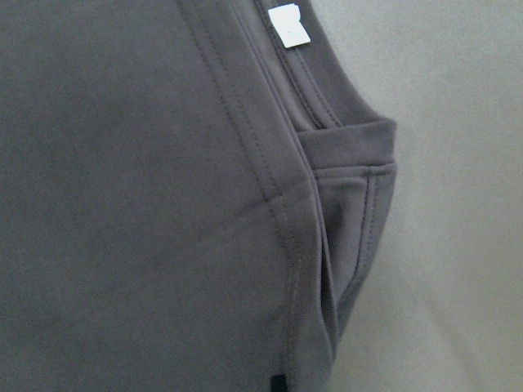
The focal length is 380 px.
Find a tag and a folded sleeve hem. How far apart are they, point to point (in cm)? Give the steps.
Tag: pixel (289, 25), depth ≈ 16.4 cm
Folded sleeve hem: pixel (351, 204), depth ≈ 15.4 cm
Gap across the image ≈ 8.1 cm
Depth gap = 16.4 - 15.4 = 1.0 cm
Distance = √(gap across the image² + depth gap²) = √(8.1² + 1.0²) = 8.2 cm
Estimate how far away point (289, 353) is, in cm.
14.5
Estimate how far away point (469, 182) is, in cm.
16.2
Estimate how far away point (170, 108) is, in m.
0.159
